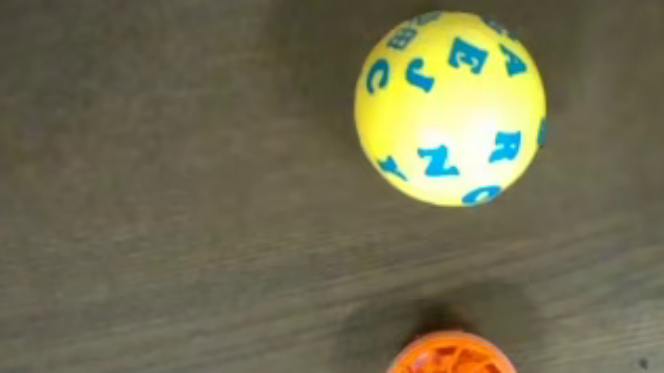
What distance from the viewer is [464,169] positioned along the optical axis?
0.705 feet

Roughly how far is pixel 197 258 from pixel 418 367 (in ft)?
0.324

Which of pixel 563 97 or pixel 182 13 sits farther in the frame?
pixel 182 13

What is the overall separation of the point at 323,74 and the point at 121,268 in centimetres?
11.0

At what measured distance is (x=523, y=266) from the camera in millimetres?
262

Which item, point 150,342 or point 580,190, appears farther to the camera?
point 150,342

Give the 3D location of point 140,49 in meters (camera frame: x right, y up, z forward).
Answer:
(-0.074, 0.054, 0.293)

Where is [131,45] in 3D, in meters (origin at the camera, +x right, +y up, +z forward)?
(-0.077, 0.056, 0.293)

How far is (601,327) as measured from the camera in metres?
0.255

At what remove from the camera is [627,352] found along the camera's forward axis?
253 millimetres

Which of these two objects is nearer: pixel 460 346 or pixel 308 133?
pixel 460 346

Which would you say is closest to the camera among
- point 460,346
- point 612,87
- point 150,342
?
point 460,346

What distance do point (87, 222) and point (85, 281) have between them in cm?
2.3

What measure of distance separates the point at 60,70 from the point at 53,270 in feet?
0.260

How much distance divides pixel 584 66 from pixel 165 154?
17.1 centimetres

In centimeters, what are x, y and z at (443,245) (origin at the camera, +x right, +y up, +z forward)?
(4.5, -2.3, 26.8)

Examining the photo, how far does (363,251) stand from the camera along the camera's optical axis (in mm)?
273

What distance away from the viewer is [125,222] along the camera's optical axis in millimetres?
288

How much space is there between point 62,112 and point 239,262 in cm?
9.2

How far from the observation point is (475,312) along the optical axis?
26.4 centimetres

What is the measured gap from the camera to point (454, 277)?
0.266 meters

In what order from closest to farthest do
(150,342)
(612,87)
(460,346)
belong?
(460,346) < (612,87) < (150,342)

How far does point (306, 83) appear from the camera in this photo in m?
0.281
